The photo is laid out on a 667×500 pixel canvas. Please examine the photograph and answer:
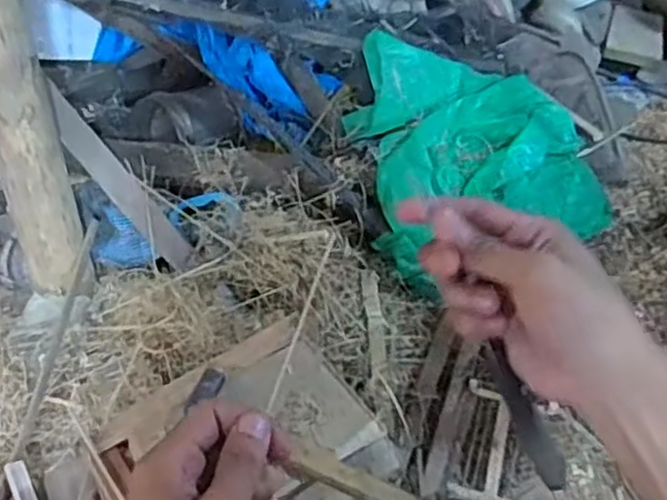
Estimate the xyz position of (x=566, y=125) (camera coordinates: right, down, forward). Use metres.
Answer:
(0.318, -0.177, 1.085)

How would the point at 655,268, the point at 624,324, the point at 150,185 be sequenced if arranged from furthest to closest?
the point at 655,268 → the point at 150,185 → the point at 624,324

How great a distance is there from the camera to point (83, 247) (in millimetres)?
950

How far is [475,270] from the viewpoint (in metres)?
0.38

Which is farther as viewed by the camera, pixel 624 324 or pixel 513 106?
pixel 513 106

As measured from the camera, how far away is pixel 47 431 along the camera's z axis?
0.83 metres

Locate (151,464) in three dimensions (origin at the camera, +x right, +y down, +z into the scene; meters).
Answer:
(-0.079, 0.092, 0.309)

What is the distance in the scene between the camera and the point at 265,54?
1056mm

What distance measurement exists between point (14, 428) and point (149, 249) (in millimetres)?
289

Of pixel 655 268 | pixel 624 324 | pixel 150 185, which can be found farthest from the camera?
pixel 655 268

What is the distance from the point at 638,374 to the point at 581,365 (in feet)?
0.08

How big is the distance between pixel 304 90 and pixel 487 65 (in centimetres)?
26.5

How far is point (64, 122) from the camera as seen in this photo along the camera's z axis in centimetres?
88.8

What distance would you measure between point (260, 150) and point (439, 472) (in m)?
0.52

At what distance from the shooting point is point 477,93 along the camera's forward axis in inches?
40.19

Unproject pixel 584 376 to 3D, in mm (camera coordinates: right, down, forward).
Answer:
(116, 60, 373)

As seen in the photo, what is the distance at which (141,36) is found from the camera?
3.626 feet

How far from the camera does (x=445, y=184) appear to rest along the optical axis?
0.99 metres

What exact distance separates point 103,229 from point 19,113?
224mm

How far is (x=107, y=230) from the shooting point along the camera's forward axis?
3.184 ft

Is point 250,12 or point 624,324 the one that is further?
point 250,12

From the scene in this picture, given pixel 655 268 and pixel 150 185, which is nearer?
pixel 150 185

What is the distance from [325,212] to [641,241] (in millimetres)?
445
